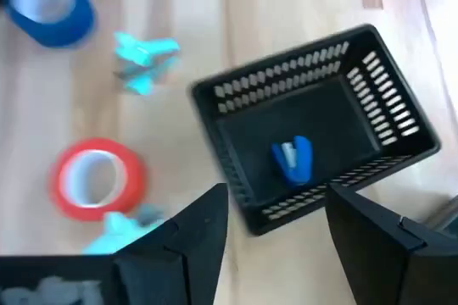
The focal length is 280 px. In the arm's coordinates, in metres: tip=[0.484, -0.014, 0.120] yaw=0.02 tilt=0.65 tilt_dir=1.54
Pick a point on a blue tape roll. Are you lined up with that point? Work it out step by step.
Blue tape roll: at (59, 34)
Going straight down, the gripper lands at: (268, 214)
Error right in the picture ~ -0.177 m
Error up in the picture ~ 0.150 m
Picture right, in the arm's axes = (cos(yaw), sin(yaw)) = (cos(0.02), sin(0.02)) = (1.000, 0.020)
Picture up, in the arm's axes = (-sin(yaw), cos(yaw)) = (-0.020, 1.000)
Move = error right * picture right + error up * picture up = -0.177 * (1.000, 0.020) + 0.150 * (-0.020, 1.000) = (-0.180, 0.146) m
Target = tip + move = (0.484, -0.014) + (-0.180, 0.146) = (0.304, 0.132) m
Length of the move = sqrt((-0.180)**2 + 0.146**2) = 0.232 m
Lined up (within 0.02 m)? 0.232 >= 0.02, so no
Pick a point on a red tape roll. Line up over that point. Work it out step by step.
Red tape roll: at (93, 149)
Going straight down, the gripper lands at: (268, 214)
Error right in the picture ~ -0.129 m
Error up in the picture ~ 0.047 m
Picture right, in the arm's axes = (cos(yaw), sin(yaw)) = (cos(0.02), sin(0.02)) = (1.000, 0.020)
Picture up, in the arm's axes = (-sin(yaw), cos(yaw)) = (-0.020, 1.000)
Move = error right * picture right + error up * picture up = -0.129 * (1.000, 0.020) + 0.047 * (-0.020, 1.000) = (-0.130, 0.044) m
Target = tip + move = (0.484, -0.014) + (-0.130, 0.044) = (0.354, 0.030) m
Length of the move = sqrt((-0.130)**2 + 0.044**2) = 0.137 m
Lined up before the move (within 0.02 m)? 0.137 >= 0.02, so no
